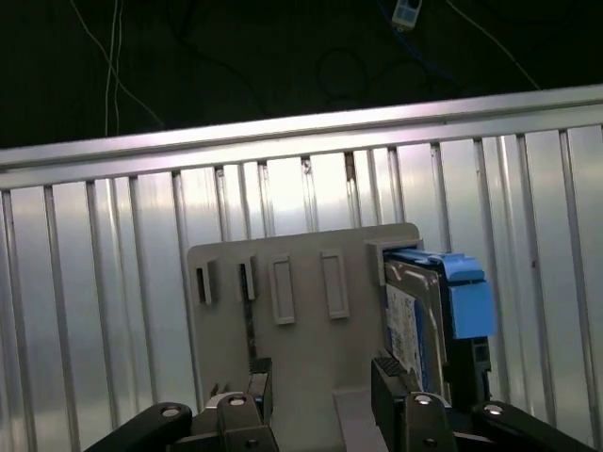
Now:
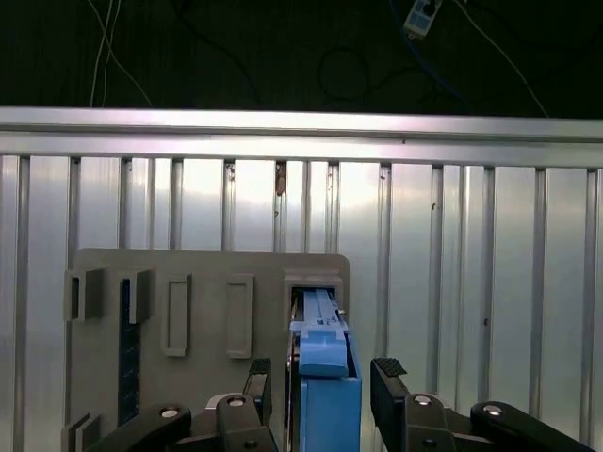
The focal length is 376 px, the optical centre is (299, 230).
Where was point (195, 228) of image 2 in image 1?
[284, 217]
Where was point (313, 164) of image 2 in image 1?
[375, 151]
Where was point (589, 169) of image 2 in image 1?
[602, 125]
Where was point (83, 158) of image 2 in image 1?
[182, 171]
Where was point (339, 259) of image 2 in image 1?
[409, 226]
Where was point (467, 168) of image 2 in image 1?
[502, 137]
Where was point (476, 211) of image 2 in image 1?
[514, 172]
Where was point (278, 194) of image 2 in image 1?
[348, 180]
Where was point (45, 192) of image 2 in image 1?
[154, 204]
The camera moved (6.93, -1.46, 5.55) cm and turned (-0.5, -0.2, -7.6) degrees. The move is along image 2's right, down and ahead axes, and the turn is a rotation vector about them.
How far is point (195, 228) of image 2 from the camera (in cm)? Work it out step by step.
In image 1: (284, 217)
Lens distortion: small
Without the rotation = (284, 217) rotated by (0.5, 0.2, 7.6) degrees = (287, 212)
Disparity in x = 287 − 195 = 92 px
Pixels from centre = 287 − 299 = -12 px
Depth = (focal length × move right − pixels from centre × move ahead) / disparity = (376 × 6.93 − (-12) × 5.55) / 92 = (2605.68 − (-66.6)) / 92 = 2672.28 / 92 = 29.0 cm
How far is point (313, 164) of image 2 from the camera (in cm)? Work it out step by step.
In image 1: (375, 151)
Lens distortion: small
Without the rotation = (375, 151) rotated by (0.5, 0.2, 7.6) degrees = (387, 158)
Disparity in x = 387 − 313 = 74 px
Pixels from centre = 387 − 299 = 88 px
Depth = (focal length × move right − pixels from centre × move ahead) / disparity = (376 × 6.93 − 88 × 5.55) / 74 = (2605.68 − 488.4) / 74 = 2117.28 / 74 = 28.6 cm
